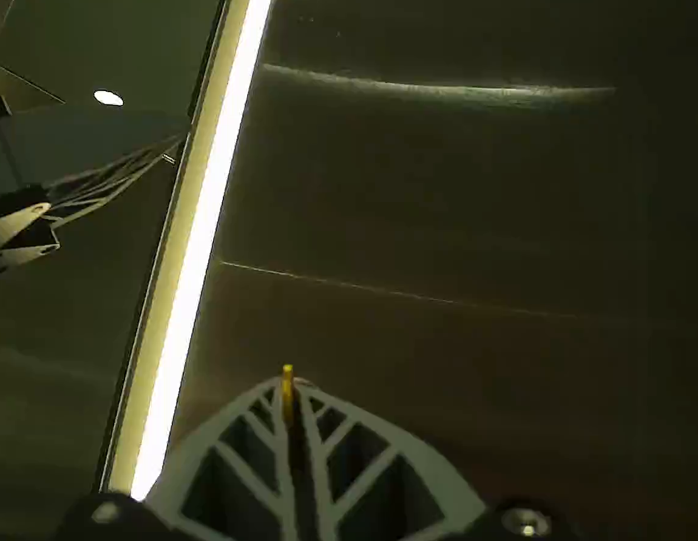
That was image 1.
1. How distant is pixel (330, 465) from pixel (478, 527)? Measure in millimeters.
29
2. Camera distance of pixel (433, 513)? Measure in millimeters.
84
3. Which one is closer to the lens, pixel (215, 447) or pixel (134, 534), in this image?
pixel (134, 534)
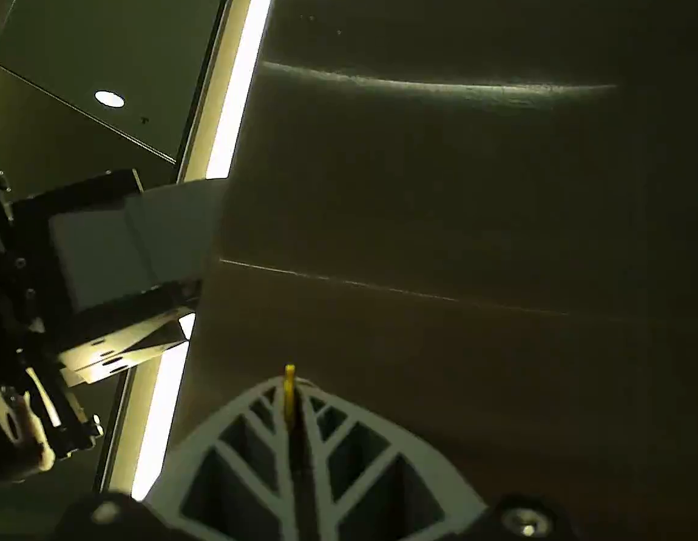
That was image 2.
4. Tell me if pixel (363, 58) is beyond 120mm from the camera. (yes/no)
Yes
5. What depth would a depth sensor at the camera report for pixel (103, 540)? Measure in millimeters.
71
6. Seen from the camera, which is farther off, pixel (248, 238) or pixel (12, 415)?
pixel (248, 238)
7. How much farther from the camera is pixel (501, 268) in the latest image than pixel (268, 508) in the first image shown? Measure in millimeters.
56
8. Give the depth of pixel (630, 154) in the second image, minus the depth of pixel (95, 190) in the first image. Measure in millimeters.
-50
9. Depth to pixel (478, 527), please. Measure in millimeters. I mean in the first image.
76
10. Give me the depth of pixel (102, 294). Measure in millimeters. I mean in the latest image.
131
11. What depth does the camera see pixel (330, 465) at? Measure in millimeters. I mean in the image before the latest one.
97
